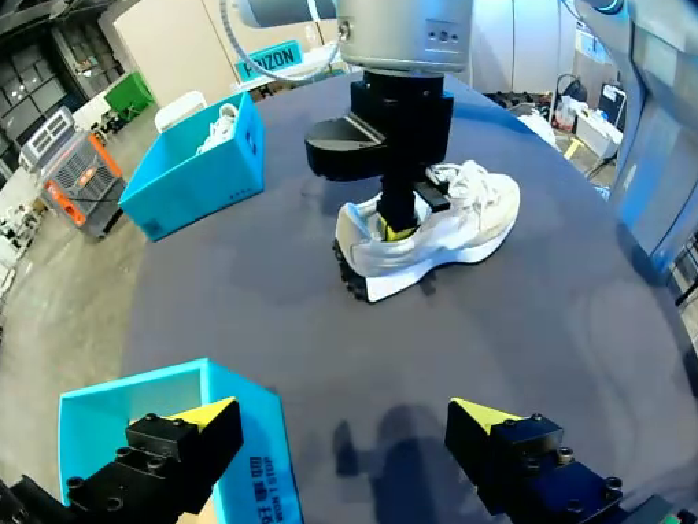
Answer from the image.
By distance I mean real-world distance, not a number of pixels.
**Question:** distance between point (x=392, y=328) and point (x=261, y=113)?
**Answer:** about 0.890 m

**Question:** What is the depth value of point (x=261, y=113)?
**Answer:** about 0.888 m

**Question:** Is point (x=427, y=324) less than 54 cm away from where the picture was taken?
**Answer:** yes

